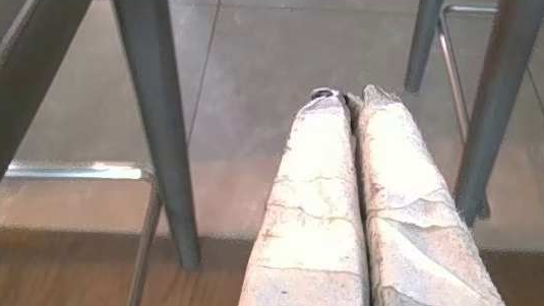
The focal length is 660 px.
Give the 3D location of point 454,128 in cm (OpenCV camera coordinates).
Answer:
(30.6, -4.1, 109.9)

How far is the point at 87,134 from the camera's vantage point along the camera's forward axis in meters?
1.068

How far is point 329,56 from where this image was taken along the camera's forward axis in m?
1.236

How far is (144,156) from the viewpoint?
1.033 meters

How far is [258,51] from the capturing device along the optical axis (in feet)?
4.077

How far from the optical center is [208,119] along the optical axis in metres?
1.104

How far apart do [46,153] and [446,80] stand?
695 mm

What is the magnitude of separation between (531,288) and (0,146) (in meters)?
0.770

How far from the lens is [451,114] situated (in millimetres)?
1124

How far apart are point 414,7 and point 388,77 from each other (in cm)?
24.8

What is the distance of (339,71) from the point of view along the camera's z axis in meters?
1.201

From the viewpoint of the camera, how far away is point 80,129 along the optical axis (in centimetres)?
107.9

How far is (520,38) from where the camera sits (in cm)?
62.6

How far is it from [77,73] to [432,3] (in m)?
0.623

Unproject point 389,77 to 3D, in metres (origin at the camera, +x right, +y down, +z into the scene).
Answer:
(0.215, -0.137, 1.194)

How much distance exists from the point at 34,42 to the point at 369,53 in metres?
0.983

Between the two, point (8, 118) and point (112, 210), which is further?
point (112, 210)

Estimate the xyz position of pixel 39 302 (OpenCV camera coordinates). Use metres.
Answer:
(-0.296, 0.190, 0.849)

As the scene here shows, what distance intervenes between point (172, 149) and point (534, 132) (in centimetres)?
66.4
